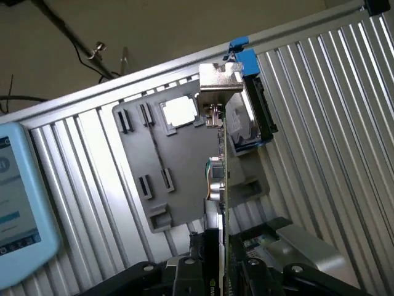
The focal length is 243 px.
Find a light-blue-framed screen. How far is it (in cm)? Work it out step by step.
Pixel: (18, 203)
Edge pixels: (30, 139), (30, 274)
Apparent span = 274 - 139 = 135 px
Actual span ≈ 19.9 cm
Depth = focal length · actual span / apparent span = 243 · 19.9 / 135 = 35.8 cm
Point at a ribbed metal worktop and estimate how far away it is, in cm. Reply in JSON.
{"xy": [320, 93], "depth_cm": 42.2}
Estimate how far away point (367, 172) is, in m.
0.421
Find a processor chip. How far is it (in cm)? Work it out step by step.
Pixel: (180, 111)
Edge pixels: (174, 99), (183, 125)
Apparent span = √((183 - 174)² + (125 - 99)²) = 28 px
Actual span ≈ 4.5 cm
Depth = focal length · actual span / apparent span = 243 · 4.5 / 28 = 39.1 cm
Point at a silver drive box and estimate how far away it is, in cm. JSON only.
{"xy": [249, 120], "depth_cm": 26.2}
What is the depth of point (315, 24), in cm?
43.3
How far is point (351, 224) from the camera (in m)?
0.414
